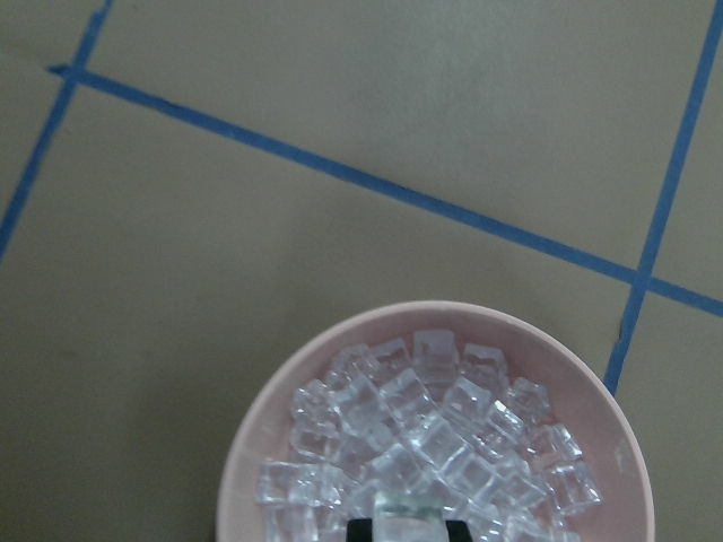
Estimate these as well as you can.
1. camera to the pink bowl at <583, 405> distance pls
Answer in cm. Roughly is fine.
approx. 27 cm
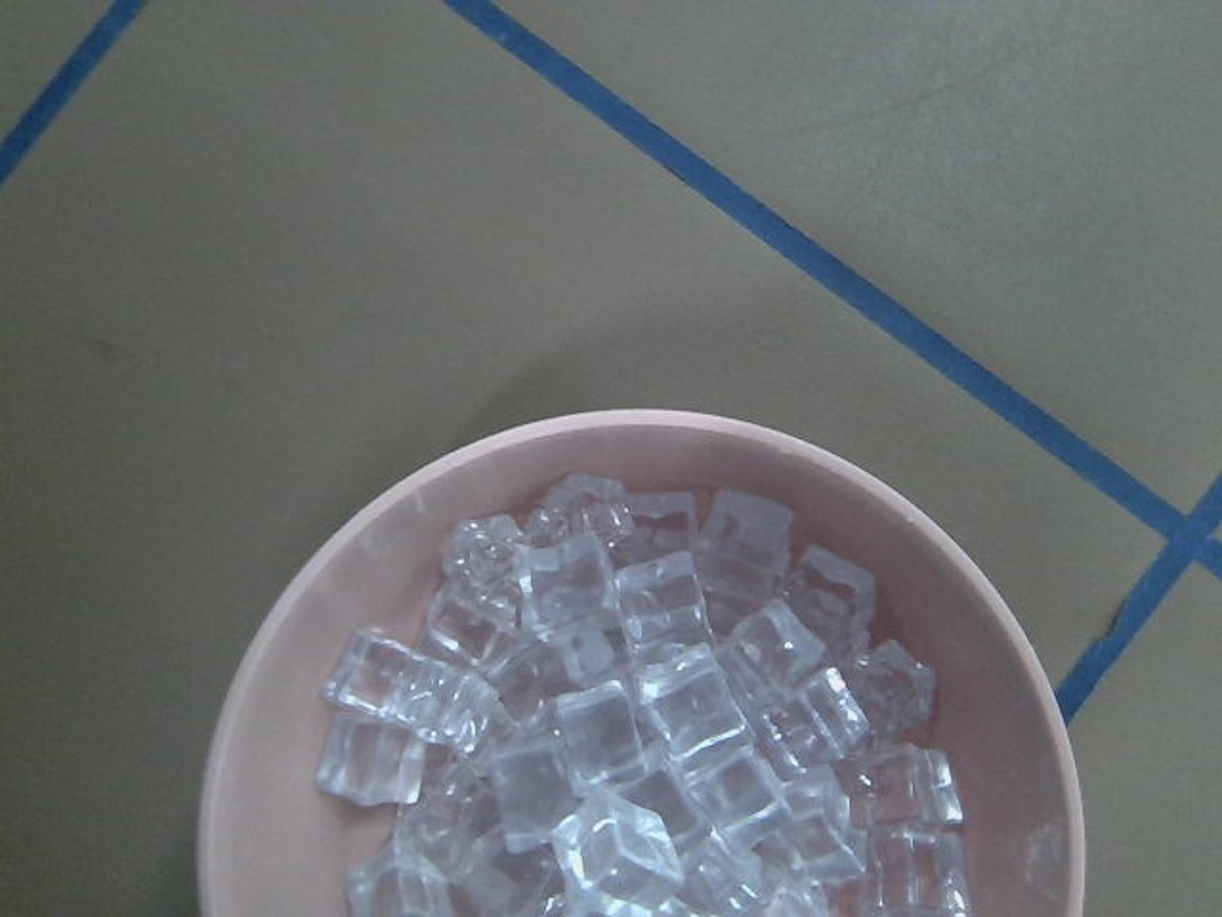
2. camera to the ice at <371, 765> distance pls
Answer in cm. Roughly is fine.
approx. 25 cm
